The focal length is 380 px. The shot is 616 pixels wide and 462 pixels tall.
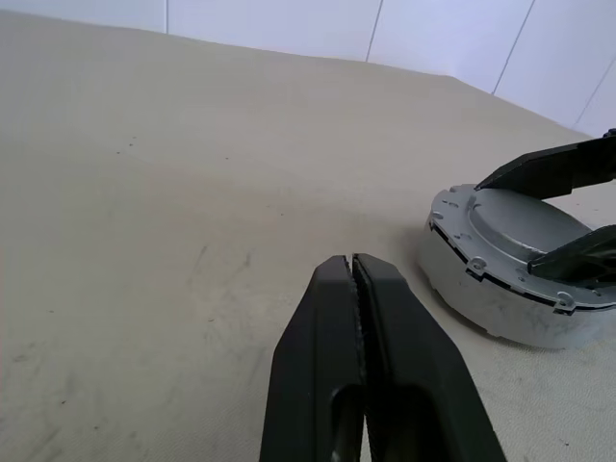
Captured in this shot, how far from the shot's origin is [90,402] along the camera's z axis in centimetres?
10.9

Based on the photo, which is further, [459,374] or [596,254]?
[596,254]

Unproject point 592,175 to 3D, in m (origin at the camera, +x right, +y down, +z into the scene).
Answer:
(0.152, -0.033, 0.197)

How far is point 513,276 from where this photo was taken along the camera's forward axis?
151mm

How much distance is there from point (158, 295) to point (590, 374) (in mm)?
188

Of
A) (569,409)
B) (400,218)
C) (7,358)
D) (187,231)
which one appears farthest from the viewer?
(400,218)

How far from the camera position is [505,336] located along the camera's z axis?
0.162 meters

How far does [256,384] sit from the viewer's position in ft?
0.414

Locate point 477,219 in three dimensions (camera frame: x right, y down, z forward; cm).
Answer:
(8.0, -0.8, 17.5)

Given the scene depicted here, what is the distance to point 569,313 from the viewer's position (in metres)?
0.147

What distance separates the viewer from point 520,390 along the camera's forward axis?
5.75 inches

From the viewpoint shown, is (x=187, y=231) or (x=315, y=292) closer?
(x=315, y=292)

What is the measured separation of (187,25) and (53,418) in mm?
596

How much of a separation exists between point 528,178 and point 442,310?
8.9 cm

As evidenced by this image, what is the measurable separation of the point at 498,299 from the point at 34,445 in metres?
0.165

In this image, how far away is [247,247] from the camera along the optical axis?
18.3 cm

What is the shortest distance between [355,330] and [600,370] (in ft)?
0.537

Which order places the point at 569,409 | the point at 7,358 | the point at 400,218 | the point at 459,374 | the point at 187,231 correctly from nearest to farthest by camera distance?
the point at 459,374 < the point at 7,358 < the point at 569,409 < the point at 187,231 < the point at 400,218

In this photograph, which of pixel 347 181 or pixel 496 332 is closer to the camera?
pixel 496 332

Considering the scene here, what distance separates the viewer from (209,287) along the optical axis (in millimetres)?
158

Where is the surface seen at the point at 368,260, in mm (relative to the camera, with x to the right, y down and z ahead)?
(15, 6, 92)

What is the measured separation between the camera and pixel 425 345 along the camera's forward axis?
0.064 metres

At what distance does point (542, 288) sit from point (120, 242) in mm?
180
